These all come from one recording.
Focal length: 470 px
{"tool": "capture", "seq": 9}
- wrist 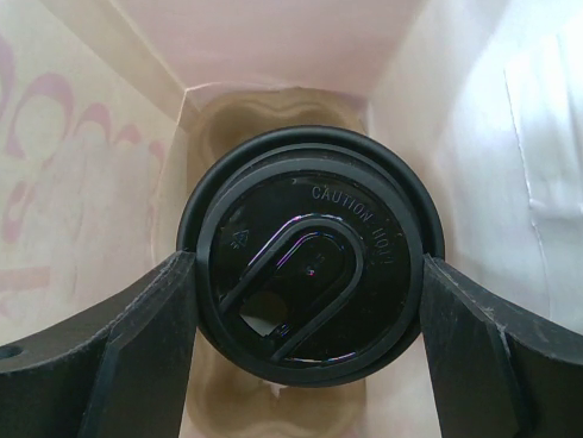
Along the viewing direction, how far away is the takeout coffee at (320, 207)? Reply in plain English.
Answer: 14.1 cm or so.
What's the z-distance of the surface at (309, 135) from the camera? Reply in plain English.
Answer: Somewhere near 14.4 cm.
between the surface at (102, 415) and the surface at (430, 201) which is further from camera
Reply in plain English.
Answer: Looks like the surface at (430, 201).
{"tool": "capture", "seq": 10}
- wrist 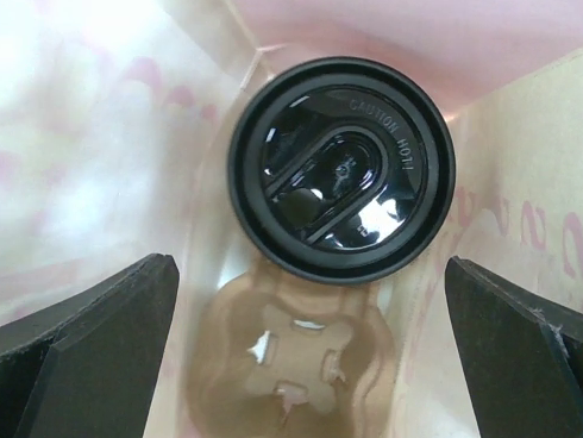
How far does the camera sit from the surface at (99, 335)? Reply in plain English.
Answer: Looks like 9.9 cm.
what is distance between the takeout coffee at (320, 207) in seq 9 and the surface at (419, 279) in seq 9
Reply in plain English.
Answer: approx 3.7 cm
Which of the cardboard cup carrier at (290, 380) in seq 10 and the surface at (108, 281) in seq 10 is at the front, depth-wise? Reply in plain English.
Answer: The surface at (108, 281) in seq 10 is closer to the camera.
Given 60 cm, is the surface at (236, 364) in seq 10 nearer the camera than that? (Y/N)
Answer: Y
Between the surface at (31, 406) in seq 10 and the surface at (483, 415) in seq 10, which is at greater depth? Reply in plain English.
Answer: the surface at (483, 415) in seq 10
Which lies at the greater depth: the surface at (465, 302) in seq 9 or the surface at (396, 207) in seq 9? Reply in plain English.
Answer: The surface at (396, 207) in seq 9.
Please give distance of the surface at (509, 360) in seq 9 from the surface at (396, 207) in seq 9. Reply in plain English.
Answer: It comes to 6.6 cm.
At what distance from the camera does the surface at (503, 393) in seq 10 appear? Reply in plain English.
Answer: The camera is 10.3 cm from the surface at (503, 393) in seq 10.
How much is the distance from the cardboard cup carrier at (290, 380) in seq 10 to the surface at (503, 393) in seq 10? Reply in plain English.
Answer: roughly 16.2 cm
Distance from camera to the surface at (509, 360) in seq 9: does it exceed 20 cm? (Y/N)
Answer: N
